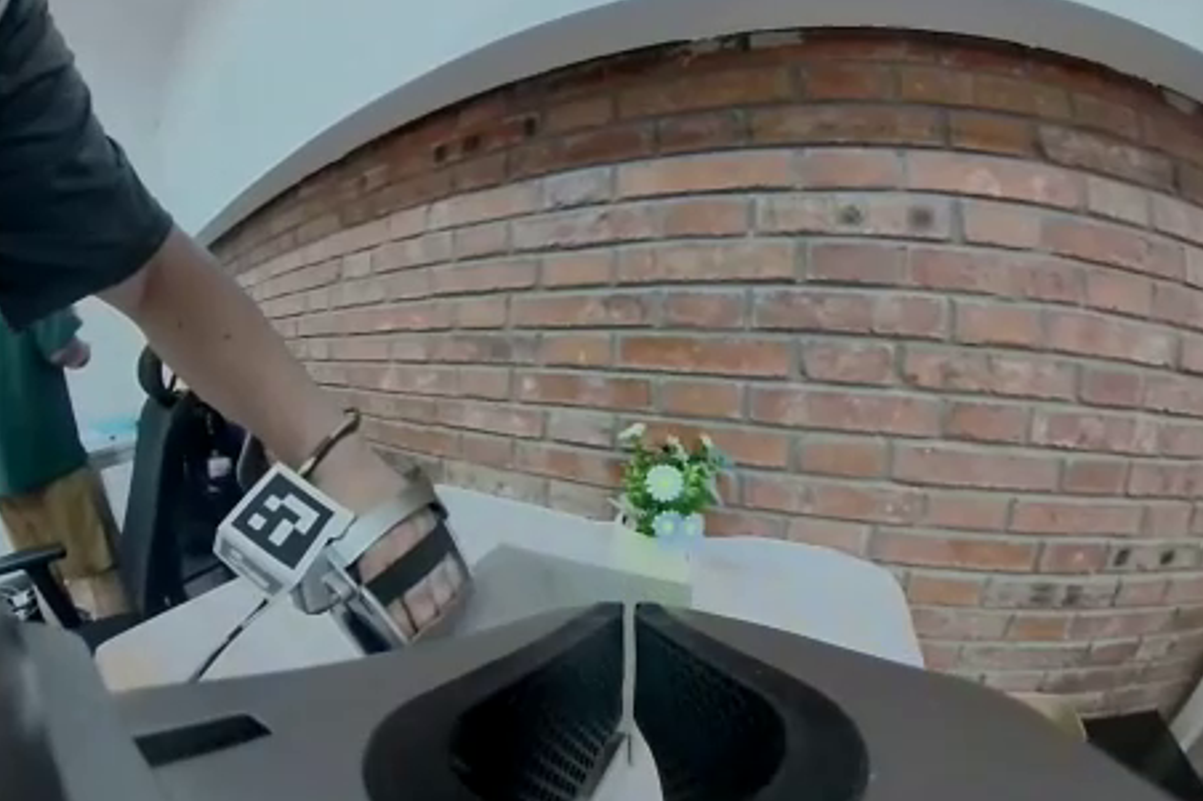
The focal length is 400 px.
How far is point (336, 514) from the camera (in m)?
0.234
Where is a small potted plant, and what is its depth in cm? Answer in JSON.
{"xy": [666, 498], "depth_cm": 39.1}
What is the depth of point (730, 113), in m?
0.448
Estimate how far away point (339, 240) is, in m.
0.768
